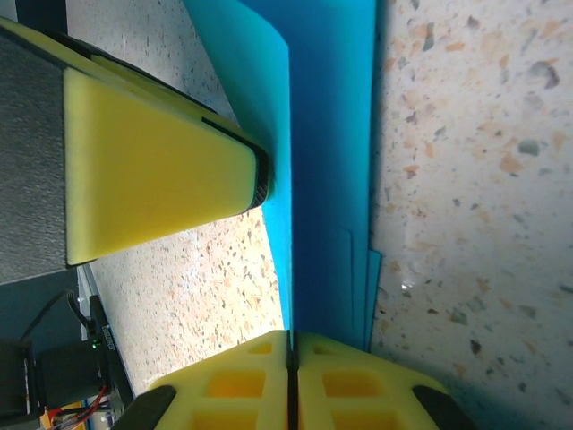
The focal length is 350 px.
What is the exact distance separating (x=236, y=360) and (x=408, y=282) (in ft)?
0.129

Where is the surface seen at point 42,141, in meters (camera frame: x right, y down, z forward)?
(-0.043, -0.013, 0.060)

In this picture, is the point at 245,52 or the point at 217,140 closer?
the point at 217,140

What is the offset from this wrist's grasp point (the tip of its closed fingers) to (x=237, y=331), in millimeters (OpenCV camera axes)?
(-21, 10, 47)

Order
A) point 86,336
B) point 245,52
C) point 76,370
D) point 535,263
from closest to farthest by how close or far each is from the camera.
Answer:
point 535,263
point 245,52
point 76,370
point 86,336

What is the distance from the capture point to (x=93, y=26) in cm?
33.2

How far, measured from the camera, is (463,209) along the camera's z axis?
0.205 feet

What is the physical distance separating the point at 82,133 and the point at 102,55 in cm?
6.7

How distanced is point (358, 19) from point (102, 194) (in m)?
0.062

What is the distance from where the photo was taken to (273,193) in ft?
0.308

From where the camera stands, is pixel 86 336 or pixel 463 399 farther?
pixel 86 336

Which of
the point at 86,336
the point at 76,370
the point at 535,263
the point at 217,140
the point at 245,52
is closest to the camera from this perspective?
the point at 535,263

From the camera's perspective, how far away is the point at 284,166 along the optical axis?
0.084 metres

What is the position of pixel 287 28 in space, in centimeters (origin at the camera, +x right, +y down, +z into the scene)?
(0.0, -4.6, 8.4)

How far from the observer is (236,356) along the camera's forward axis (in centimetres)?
7.5

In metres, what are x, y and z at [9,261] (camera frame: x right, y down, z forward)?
(-0.053, 0.008, 0.066)

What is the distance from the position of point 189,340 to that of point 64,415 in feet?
0.973

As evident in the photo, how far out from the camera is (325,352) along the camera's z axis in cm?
7.8

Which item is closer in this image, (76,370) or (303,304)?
(303,304)

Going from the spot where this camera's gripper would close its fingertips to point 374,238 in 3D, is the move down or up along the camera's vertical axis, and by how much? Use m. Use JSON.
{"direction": "up", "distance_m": 0.030}

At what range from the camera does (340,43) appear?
0.076 m

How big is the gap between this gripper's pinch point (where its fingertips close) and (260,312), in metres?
0.033

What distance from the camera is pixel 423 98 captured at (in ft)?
0.219

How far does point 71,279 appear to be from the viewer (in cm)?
63.8

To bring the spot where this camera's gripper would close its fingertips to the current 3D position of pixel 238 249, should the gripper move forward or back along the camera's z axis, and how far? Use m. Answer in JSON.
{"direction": "forward", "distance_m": 0.040}

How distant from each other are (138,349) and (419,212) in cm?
29.3
